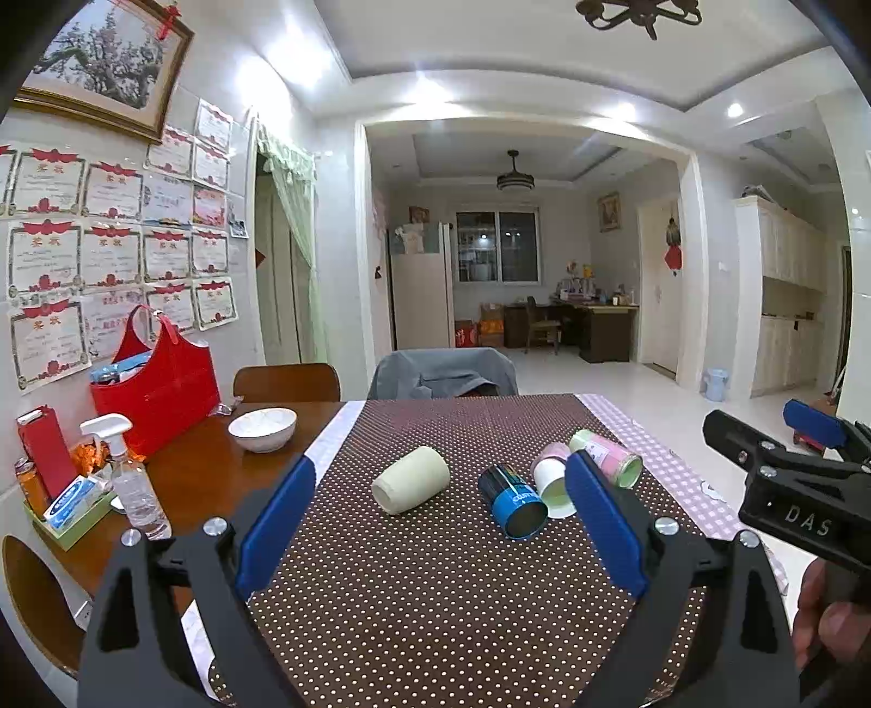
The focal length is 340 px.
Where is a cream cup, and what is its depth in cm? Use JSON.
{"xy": [411, 479], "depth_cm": 47.3}
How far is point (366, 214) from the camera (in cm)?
247.5
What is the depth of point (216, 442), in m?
0.696
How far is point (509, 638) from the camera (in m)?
0.252
